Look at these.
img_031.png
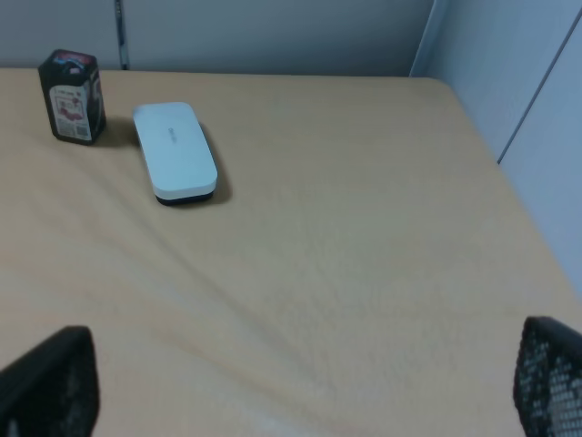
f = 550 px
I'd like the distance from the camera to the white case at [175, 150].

Close to 20.8 inches.

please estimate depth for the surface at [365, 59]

Looks like 29.2 inches.

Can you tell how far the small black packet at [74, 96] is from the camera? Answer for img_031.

Depth: 20.4 inches.

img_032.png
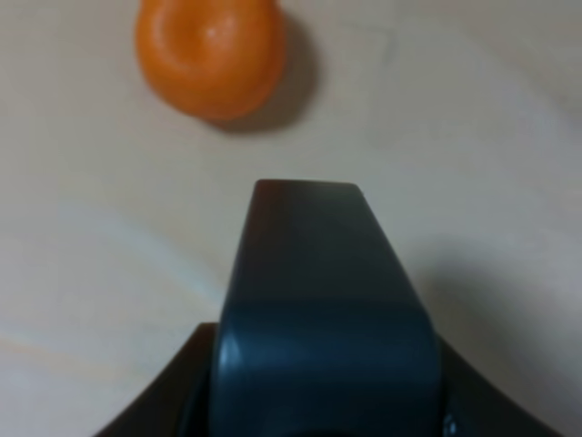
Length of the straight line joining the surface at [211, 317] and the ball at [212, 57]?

They're about 5.4 inches apart.

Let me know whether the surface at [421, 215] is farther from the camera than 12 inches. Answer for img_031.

yes

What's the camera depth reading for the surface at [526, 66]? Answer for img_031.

22.6 inches, roughly.

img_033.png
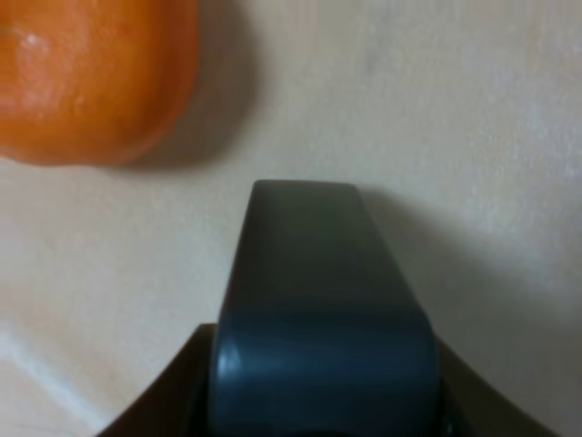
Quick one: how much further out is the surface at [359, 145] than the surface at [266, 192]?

Close to 1.3 inches.

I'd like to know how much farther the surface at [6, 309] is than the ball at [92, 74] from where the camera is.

The surface at [6, 309] is farther by 2.7 inches.

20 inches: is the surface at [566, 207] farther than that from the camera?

no

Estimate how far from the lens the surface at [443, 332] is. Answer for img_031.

About 18.2 inches from the camera.

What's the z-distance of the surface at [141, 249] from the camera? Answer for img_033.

Estimated at 7.9 inches.

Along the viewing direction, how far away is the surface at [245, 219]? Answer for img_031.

I'd say 20.4 inches.

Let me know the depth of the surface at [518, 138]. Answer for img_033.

Estimated at 7.5 inches.

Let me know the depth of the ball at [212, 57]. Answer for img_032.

Roughly 10.0 inches.

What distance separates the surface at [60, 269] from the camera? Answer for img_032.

Somewhere near 12.2 inches.

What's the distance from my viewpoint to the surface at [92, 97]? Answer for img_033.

It's 5.5 inches away.

